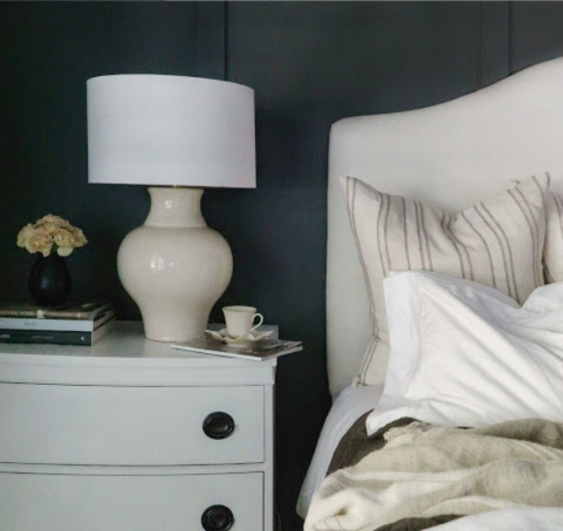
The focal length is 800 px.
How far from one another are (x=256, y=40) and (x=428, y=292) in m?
1.01

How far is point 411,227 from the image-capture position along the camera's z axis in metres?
1.83

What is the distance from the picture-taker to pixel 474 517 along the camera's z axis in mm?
918

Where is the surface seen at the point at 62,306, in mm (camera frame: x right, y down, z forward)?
(-544, 102, 1996)

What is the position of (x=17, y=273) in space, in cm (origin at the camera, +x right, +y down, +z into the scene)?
(-75, 2, 229)

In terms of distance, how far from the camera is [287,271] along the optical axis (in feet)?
7.48

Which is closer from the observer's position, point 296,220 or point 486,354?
point 486,354

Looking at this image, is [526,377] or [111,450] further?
[111,450]

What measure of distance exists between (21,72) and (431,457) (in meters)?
1.67

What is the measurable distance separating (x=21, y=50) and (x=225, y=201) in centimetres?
71

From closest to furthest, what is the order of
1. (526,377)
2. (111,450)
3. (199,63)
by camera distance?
(526,377)
(111,450)
(199,63)

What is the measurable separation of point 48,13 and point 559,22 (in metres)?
1.43

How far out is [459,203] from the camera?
2086 mm

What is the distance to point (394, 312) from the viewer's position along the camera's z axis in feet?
5.57

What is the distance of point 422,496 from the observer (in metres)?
1.05

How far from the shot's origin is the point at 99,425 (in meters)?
1.77

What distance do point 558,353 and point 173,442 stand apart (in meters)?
0.83

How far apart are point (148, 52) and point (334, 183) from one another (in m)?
0.65

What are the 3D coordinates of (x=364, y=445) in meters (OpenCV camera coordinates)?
(0.15, 0.33, 1.48)

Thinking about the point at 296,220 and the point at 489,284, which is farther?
the point at 296,220

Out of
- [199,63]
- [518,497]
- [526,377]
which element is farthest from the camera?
[199,63]

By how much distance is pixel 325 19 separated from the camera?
2.26m

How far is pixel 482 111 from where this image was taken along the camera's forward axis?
82.7 inches
